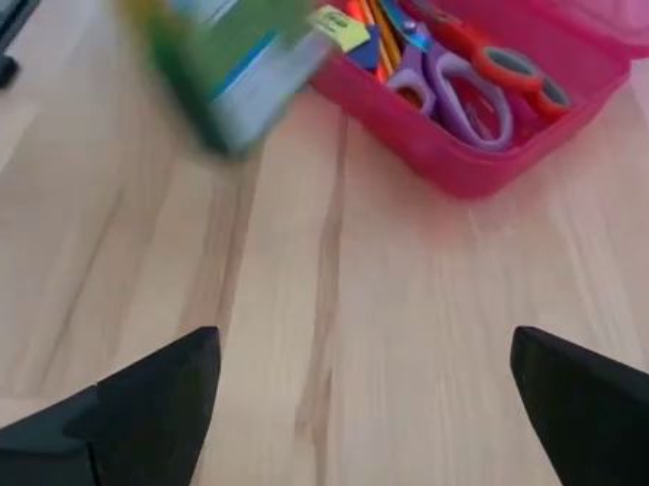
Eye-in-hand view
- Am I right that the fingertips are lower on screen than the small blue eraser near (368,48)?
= yes
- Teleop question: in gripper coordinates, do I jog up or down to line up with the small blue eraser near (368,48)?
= up
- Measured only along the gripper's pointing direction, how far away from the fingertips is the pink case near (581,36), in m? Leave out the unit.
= 0.214
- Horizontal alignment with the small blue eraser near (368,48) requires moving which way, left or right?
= right
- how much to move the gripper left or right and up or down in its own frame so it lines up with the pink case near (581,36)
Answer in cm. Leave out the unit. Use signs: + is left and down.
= (-14.7, -8.4)
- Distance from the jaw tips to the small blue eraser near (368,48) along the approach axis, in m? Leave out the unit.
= 0.224
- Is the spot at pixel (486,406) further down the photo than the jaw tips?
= yes
